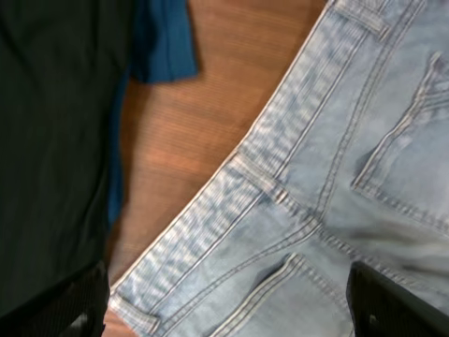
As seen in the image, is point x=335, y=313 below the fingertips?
Yes
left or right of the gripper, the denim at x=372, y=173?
Right
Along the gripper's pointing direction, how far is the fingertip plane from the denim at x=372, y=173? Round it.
0.17m
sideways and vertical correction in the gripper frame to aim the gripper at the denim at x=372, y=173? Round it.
Right by 0.13m; down by 0.05m
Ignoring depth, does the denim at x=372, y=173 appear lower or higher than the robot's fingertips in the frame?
Higher
